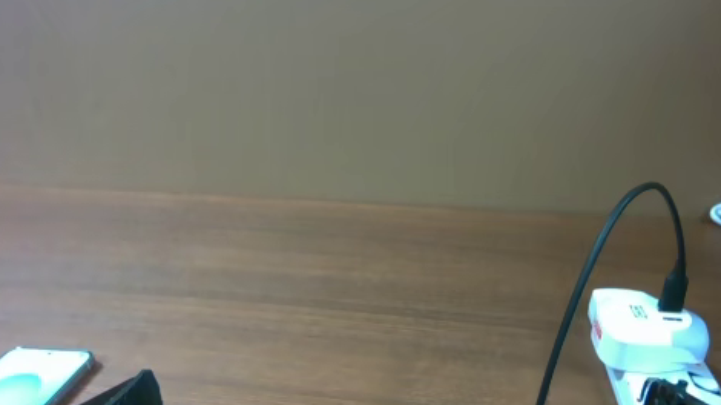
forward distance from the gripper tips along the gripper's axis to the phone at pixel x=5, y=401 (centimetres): 17
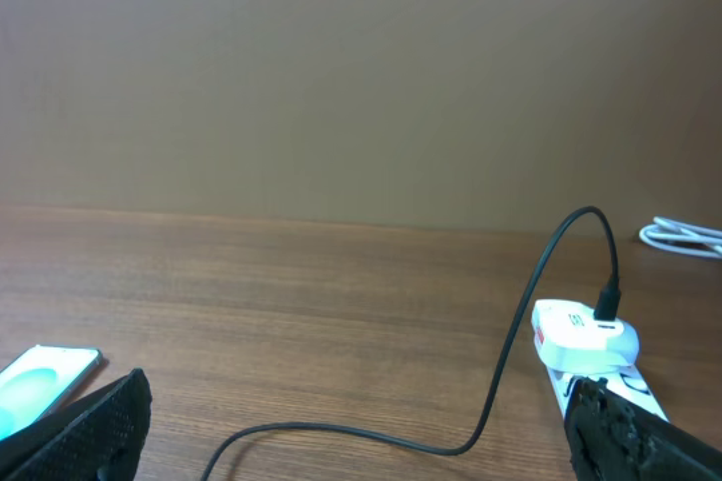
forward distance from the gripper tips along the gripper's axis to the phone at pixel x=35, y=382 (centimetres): 19
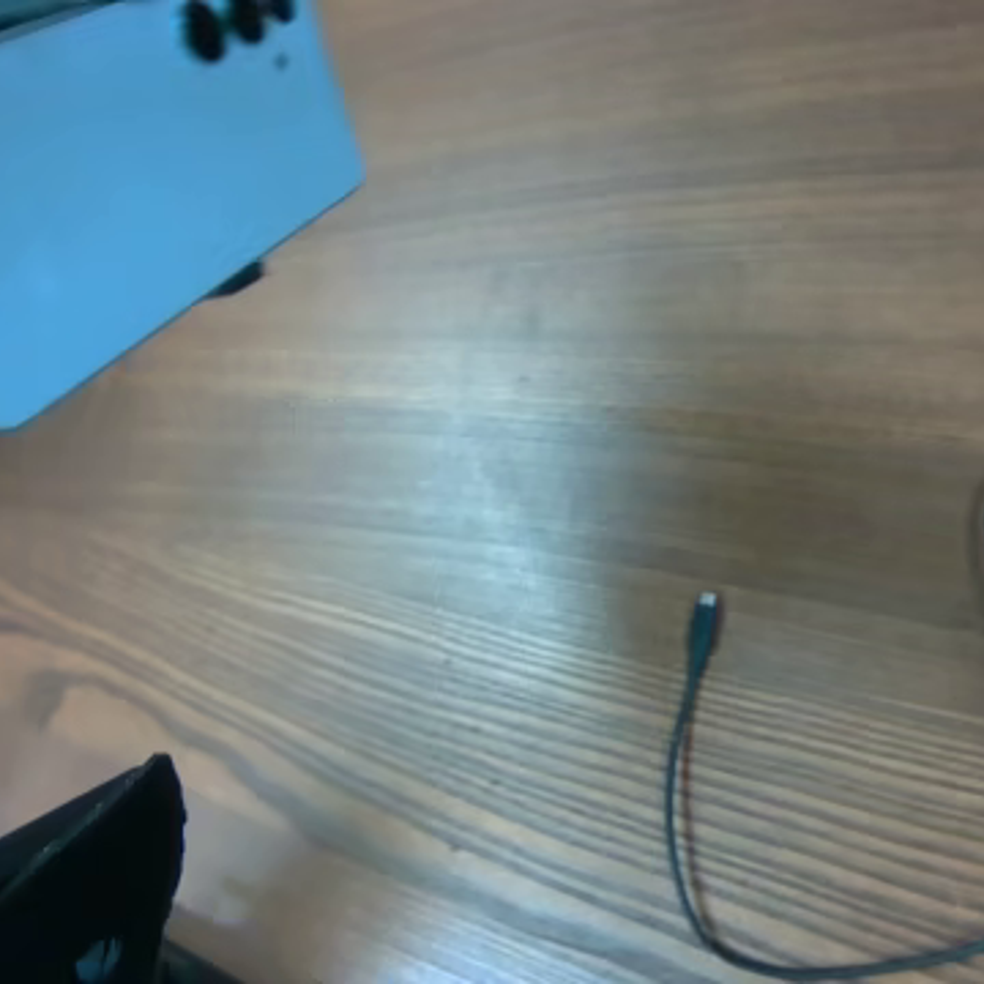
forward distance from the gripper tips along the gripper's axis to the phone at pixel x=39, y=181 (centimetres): 13
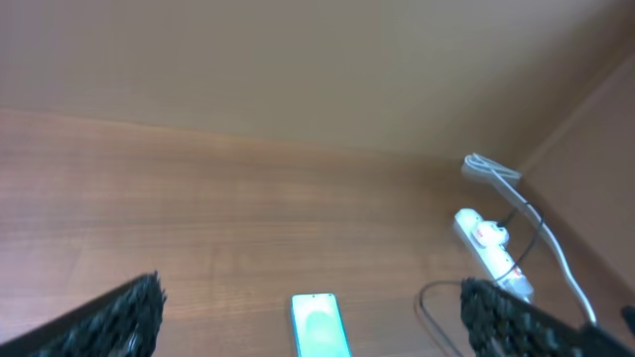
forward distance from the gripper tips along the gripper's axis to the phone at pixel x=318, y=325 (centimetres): 23
